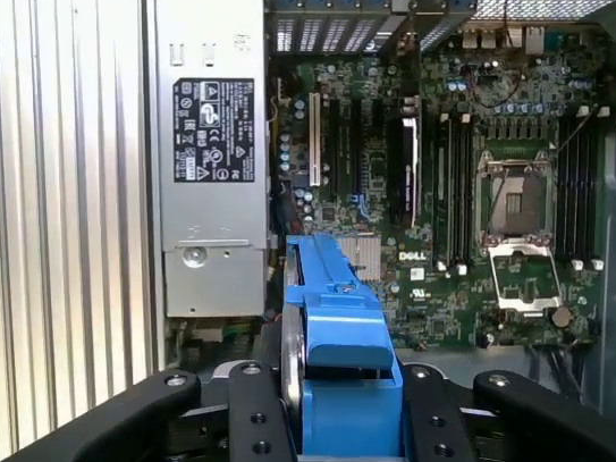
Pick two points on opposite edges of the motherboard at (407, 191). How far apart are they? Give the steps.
Physical span ≈ 31.1 cm
Edge pixels: (284, 195), (601, 185)
Span in the image = sqrt((601 - 284)^2 + (195 - 185)^2) = 317 px
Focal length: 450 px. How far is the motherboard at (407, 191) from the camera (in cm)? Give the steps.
Distance = focal length * physical span / span in the image = 450 * 31.1 / 317 = 44.1 cm
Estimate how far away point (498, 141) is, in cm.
42.7
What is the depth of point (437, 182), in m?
0.42
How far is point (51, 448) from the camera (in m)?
0.08
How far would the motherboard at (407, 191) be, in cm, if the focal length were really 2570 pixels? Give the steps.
Distance = focal length * physical span / span in the image = 2570 * 31.1 / 317 = 252.1 cm
